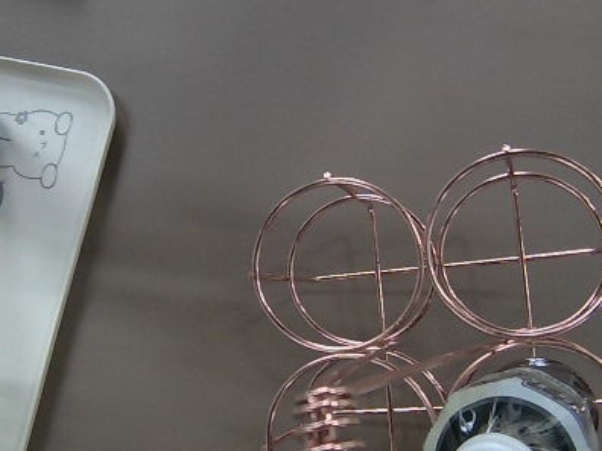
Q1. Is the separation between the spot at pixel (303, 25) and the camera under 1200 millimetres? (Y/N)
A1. Y

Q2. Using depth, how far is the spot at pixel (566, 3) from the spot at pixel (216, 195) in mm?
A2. About 284 millimetres, straight-line.

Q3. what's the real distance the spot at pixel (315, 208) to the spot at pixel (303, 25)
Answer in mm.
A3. It comes to 140 millimetres.

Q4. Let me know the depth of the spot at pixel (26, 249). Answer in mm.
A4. Roughly 502 millimetres.

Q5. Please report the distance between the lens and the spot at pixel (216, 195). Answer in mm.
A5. It's about 503 millimetres away.

